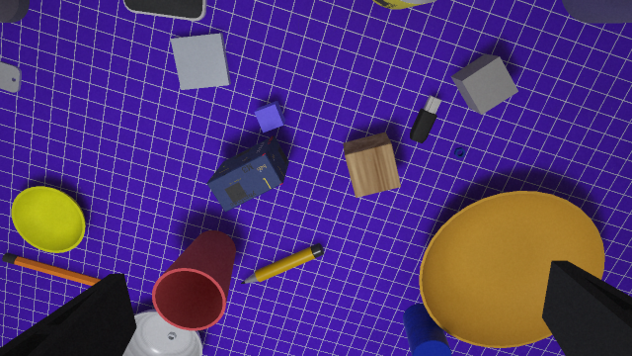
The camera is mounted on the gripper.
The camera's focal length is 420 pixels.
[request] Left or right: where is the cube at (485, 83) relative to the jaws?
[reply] right
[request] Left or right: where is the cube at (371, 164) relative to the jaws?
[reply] right
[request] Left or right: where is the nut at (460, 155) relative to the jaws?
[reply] right
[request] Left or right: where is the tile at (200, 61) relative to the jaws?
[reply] left
